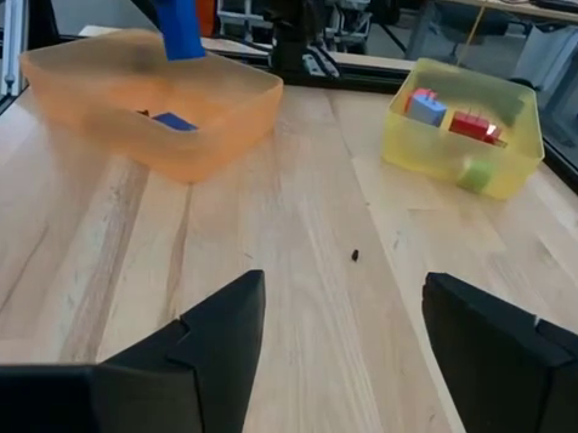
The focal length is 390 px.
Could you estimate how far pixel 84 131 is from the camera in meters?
0.46

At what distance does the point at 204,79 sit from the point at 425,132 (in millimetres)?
309

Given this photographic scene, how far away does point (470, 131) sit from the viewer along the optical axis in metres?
0.49

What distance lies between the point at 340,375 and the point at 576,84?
135.27 inches

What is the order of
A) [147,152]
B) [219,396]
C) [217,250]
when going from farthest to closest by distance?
[147,152] → [217,250] → [219,396]

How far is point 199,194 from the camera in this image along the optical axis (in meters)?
0.41

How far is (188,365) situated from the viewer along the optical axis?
0.06 meters

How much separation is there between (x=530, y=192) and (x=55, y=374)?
22.19 inches

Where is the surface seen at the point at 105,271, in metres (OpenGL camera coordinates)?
(-0.147, -0.044, -0.319)

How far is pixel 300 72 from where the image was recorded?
2.093 feet

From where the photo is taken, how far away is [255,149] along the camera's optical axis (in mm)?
483

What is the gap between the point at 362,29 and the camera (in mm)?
2122

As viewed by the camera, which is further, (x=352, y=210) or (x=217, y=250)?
(x=352, y=210)

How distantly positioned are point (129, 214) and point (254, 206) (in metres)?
0.12

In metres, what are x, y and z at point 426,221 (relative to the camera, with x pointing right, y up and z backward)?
(0.149, -0.005, -0.418)

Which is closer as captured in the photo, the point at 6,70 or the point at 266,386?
the point at 266,386

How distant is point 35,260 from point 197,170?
164 mm

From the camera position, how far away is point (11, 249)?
324 mm

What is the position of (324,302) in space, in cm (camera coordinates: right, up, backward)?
(3.0, -7.1, -32.1)

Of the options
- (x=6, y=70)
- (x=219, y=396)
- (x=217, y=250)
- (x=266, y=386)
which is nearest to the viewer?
(x=219, y=396)

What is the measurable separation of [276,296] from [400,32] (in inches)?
144.83

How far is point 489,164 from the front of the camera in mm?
447

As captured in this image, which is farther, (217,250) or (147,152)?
(147,152)
